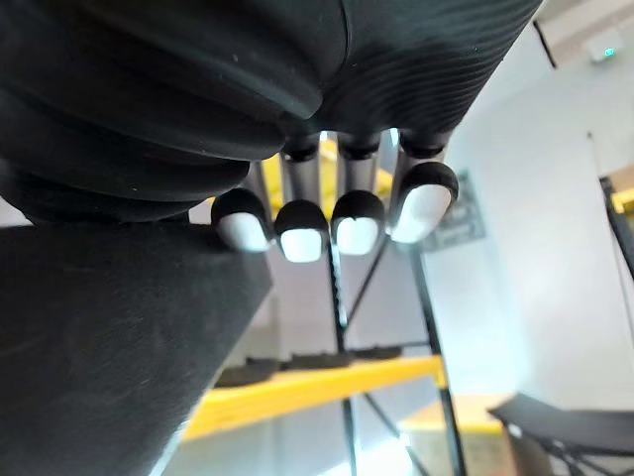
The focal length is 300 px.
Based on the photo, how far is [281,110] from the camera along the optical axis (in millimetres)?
64

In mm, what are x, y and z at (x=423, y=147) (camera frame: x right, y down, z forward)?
(37, -33, 97)

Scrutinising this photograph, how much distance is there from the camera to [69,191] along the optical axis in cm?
6.6

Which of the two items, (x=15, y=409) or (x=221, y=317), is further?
(x=221, y=317)

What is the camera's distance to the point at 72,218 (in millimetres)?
80

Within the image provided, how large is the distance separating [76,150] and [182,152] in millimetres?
19

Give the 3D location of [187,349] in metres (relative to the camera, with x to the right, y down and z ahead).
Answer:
(-0.038, 0.032, 0.095)

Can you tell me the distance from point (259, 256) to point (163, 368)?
6.2cm

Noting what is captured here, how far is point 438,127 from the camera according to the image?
0.281ft

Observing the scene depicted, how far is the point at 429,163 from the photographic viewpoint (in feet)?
0.324

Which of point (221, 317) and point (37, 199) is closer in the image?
point (37, 199)

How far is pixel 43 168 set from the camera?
0.055 m

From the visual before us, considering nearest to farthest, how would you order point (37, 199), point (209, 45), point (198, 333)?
point (209, 45) < point (37, 199) < point (198, 333)

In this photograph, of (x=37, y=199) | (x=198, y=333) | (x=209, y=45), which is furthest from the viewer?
(x=198, y=333)

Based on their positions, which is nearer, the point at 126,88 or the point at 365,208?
the point at 126,88

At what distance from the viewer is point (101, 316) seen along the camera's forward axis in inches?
3.31

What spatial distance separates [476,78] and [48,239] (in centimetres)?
11.6

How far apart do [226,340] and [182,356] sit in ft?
0.055

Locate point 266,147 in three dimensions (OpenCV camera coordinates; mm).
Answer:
(-9, -23, 67)

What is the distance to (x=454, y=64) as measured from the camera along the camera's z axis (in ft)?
0.209

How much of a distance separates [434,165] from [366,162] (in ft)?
0.078

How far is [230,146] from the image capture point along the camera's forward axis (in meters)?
0.061

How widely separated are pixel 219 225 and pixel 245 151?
0.138 ft
